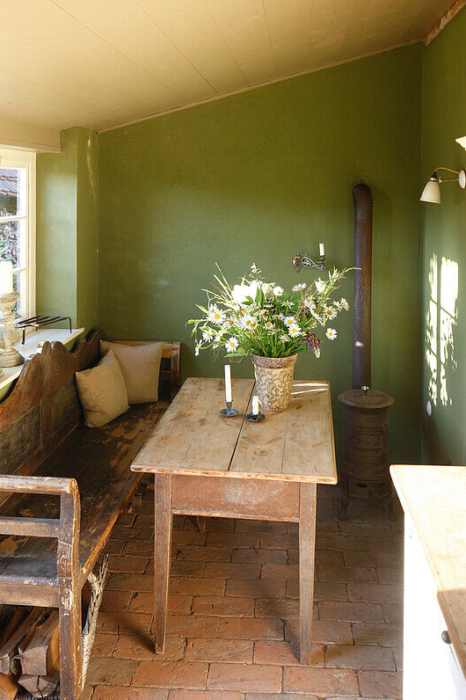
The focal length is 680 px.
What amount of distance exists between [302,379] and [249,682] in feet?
9.33

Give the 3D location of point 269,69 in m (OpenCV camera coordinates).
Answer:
(0.27, -2.04, 4.86)

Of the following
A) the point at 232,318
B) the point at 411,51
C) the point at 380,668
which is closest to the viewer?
the point at 380,668

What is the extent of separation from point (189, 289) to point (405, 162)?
2.02m

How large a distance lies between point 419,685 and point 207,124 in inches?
172

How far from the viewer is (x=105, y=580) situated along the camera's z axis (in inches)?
153

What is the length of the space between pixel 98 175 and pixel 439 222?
107 inches

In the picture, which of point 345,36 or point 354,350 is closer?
point 345,36

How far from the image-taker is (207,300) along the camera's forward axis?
565 centimetres

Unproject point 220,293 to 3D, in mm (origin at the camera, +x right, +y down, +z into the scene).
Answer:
(-104, -472, 5616)

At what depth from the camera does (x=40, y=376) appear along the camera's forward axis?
13.4 feet

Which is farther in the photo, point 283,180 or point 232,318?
point 283,180

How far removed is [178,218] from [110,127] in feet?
2.93

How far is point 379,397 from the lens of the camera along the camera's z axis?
4.93m

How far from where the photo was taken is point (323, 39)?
4.35 meters

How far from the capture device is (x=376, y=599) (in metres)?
3.80

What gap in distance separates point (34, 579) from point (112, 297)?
3.13m

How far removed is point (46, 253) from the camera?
5.07 metres

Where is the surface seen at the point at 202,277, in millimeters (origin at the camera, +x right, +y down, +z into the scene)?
(-249, -601, 5599)

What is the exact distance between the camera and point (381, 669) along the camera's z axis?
3229 mm

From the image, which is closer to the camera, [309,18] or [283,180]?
[309,18]

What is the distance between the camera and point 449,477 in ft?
7.96

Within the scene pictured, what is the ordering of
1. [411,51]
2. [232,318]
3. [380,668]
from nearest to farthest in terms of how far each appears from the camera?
[380,668] → [232,318] → [411,51]
